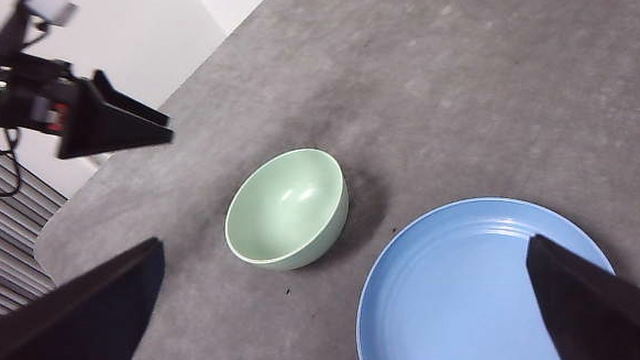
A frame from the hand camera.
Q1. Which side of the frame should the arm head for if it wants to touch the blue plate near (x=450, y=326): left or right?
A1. right

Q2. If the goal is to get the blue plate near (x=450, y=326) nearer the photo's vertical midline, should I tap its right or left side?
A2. right

